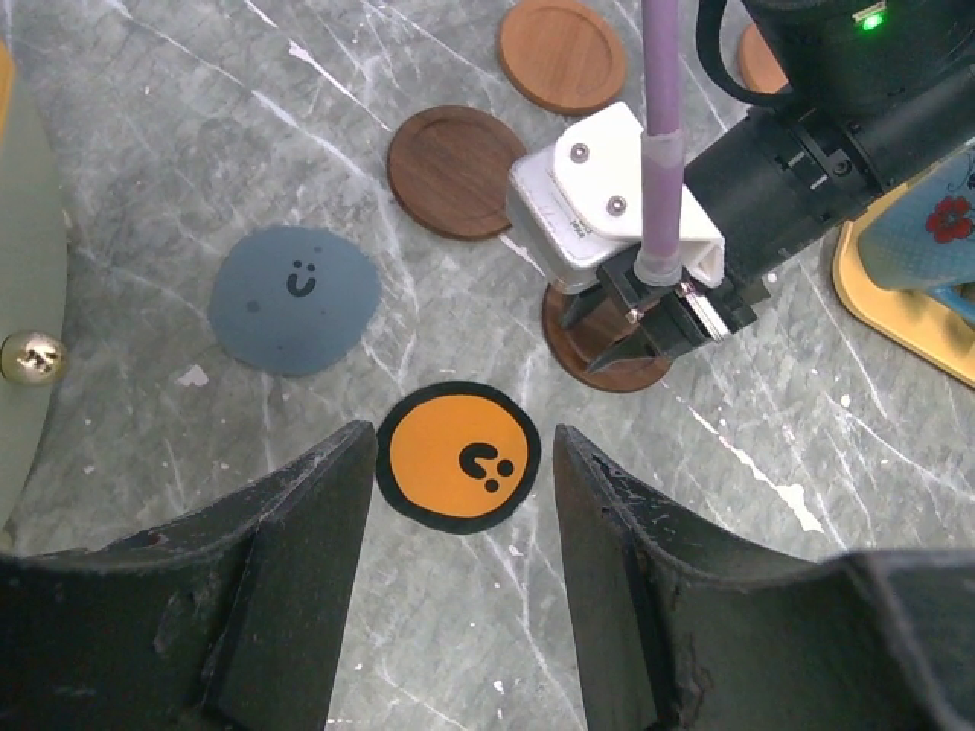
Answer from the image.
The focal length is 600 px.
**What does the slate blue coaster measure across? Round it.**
8 cm

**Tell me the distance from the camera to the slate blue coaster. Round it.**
32 cm

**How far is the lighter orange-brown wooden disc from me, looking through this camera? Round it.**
40 cm

